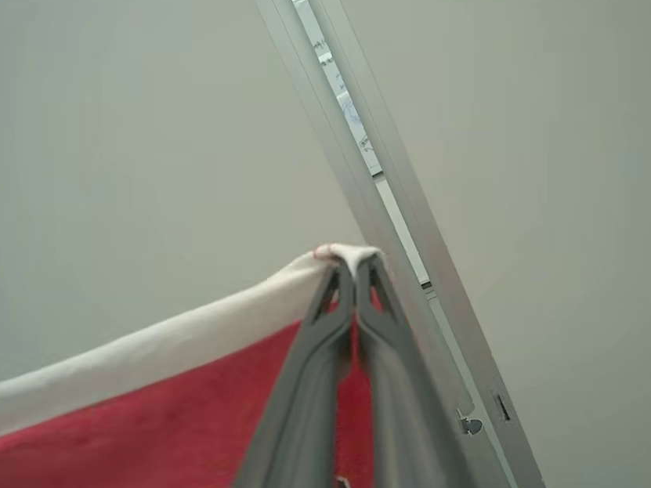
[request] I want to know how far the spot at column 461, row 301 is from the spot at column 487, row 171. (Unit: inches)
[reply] 6.2 inches.
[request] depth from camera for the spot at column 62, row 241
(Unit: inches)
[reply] 23.9 inches.
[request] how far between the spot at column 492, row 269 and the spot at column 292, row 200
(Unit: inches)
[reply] 10.2 inches.
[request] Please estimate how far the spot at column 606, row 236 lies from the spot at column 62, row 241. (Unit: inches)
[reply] 29.2 inches.
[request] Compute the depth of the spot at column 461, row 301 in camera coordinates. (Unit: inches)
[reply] 18.4 inches.
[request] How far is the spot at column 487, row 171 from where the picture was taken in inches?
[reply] 16.9 inches.
